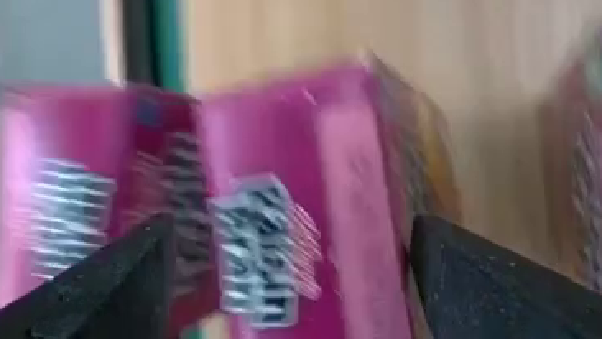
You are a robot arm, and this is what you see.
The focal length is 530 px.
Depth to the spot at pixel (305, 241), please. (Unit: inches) 4.2 inches
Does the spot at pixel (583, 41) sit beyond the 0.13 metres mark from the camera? yes
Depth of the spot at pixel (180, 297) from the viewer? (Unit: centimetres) 15.2 centimetres
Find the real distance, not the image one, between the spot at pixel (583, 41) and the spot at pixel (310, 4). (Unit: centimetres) 10.6 centimetres
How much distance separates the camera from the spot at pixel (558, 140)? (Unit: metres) 0.205 metres
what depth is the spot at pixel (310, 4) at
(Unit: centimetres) 23.3 centimetres
